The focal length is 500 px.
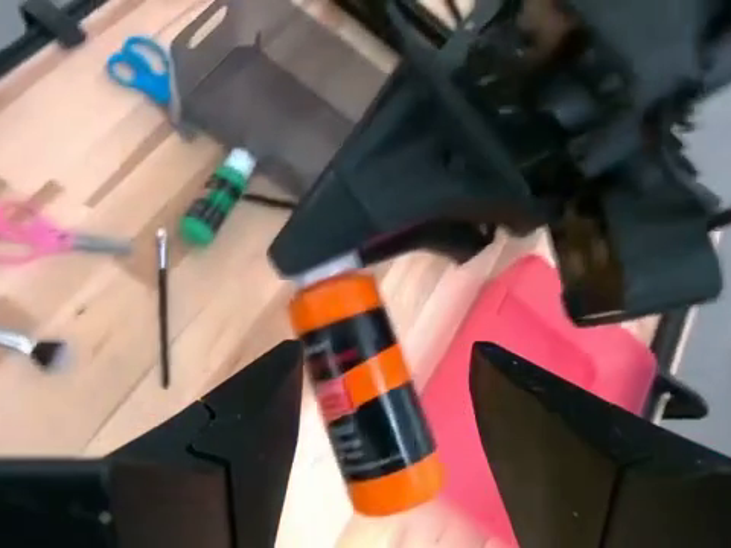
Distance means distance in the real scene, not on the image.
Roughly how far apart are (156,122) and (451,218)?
1.371ft

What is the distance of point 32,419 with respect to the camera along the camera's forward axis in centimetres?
37.6

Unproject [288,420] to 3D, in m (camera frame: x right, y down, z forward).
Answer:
(-0.014, 0.027, 0.090)

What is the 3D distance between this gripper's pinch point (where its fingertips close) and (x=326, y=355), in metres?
0.050

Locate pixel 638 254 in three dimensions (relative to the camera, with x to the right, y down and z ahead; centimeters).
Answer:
(9.1, -0.6, 16.9)

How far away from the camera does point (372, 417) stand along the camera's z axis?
15.3 centimetres

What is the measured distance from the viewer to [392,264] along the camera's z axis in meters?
0.531

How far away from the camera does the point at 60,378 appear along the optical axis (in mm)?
391

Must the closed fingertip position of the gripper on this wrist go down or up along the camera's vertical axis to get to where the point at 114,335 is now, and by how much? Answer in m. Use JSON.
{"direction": "down", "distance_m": 0.034}

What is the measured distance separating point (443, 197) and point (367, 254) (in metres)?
0.047

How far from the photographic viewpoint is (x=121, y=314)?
1.382ft

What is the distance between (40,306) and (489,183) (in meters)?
0.402

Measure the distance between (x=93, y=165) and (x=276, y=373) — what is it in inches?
17.62

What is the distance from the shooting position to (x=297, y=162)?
1.709ft

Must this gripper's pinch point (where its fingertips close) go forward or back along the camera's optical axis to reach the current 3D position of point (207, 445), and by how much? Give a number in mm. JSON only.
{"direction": "back", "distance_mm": 49}

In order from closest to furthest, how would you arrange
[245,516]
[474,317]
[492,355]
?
1. [245,516]
2. [492,355]
3. [474,317]

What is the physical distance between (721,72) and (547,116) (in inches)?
3.14

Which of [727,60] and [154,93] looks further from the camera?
[154,93]

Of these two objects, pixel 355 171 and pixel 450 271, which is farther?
pixel 450 271

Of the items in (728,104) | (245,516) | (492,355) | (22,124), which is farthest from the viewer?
(728,104)

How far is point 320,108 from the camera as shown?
1.803 feet

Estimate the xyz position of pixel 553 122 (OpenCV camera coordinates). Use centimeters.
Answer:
(5.3, -4.2, 14.1)

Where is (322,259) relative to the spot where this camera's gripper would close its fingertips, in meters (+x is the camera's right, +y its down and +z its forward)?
(-0.019, -0.024, 0.050)

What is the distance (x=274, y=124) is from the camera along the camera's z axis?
52.4cm

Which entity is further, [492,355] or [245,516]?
[492,355]

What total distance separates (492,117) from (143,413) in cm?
38.0

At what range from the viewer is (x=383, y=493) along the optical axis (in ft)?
0.497
